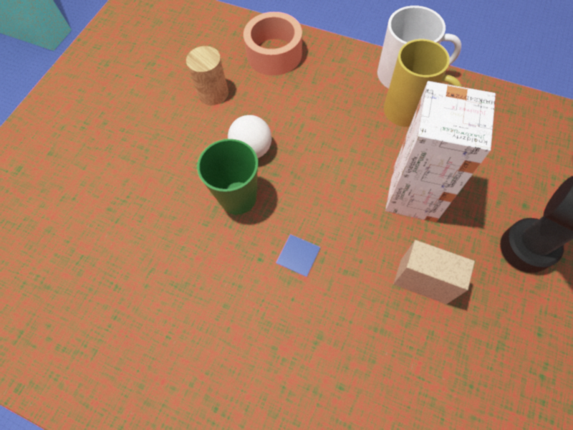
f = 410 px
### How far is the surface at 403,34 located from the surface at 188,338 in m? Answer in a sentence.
The direct distance between the surface at 403,34 and the surface at 188,338 works out to 0.587 metres.

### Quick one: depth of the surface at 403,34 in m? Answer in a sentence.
From where the picture was taken, the surface at 403,34 is about 0.683 metres away.

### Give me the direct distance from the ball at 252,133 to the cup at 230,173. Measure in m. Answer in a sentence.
The cup at 230,173 lies at a distance from the ball at 252,133 of about 0.067 metres.

